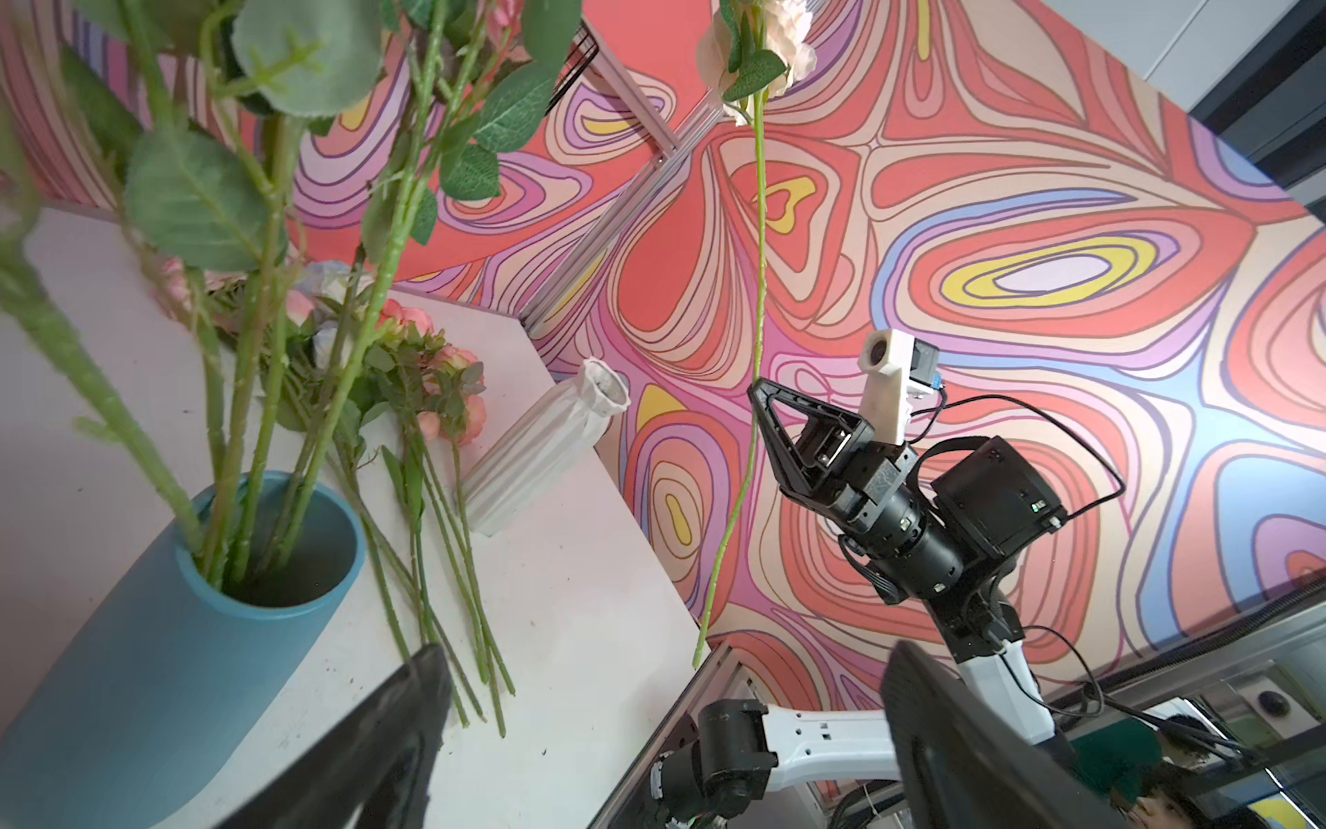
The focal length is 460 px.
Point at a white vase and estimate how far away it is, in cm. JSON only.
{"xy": [563, 424], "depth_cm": 49.3}
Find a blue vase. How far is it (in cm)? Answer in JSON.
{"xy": [145, 706], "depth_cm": 19.7}
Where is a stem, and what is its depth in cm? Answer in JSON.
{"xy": [762, 96], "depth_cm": 28.8}
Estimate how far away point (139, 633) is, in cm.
18.6
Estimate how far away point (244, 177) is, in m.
0.138
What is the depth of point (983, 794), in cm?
6.8
